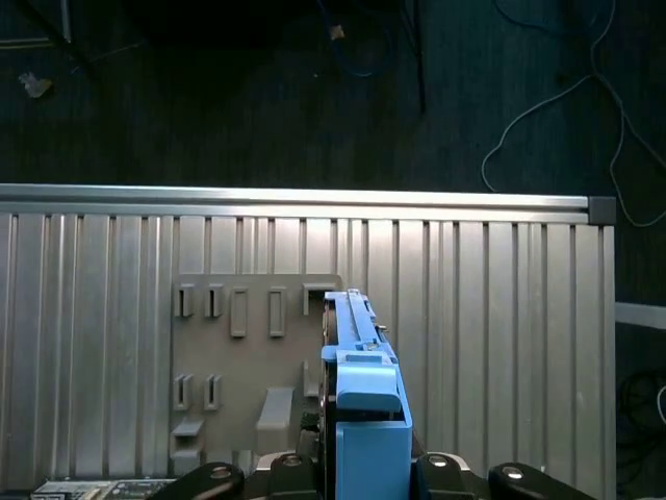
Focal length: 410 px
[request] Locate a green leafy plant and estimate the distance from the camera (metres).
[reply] This image doesn't seem to have a green leafy plant in it.
[request] I'm wondering how far the point at (540,129) is from the point at (416,44). A rough figure will do. Use a full sentence.
[reply] Between the point at (416,44) and the point at (540,129), the distance is 0.53 m.
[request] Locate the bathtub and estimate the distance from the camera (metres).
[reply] The camera can't see the bathtub from here.
[request] Camera distance of the point at (32,318)? A rough figure will do. Use a full sentence.
[reply] The z-distance from the camera to the point at (32,318) is 0.50 m.
[request] How far away does the ribbed bench at (500,345) sit from the point where this was shot? A rough figure will do. Use a full sentence.
[reply] The z-distance from the camera to the ribbed bench at (500,345) is 0.53 m.
[request] Under 1 m from the camera, the grey fixture plate at (245,355)? Reply YES or NO.
[reply] YES
